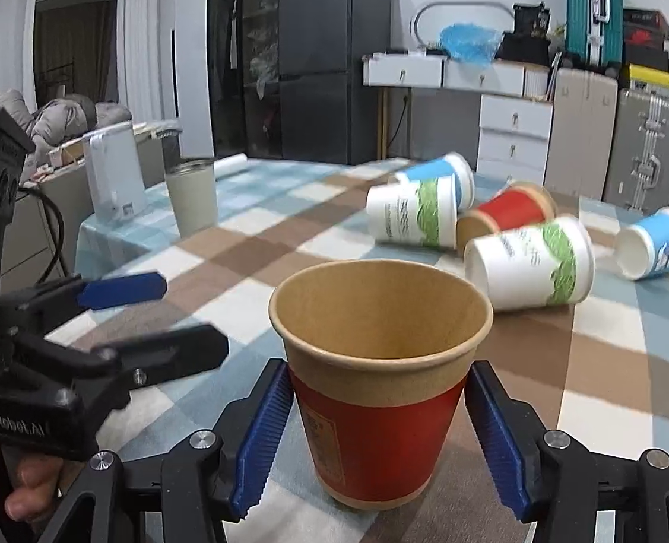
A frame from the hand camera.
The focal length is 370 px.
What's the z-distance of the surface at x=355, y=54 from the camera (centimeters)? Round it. 174
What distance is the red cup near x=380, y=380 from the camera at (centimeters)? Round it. 9
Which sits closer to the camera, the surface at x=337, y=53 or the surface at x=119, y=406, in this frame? surface at x=119, y=406
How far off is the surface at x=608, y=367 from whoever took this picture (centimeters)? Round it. 19
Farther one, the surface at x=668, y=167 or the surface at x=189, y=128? surface at x=189, y=128
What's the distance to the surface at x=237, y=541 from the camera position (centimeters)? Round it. 12
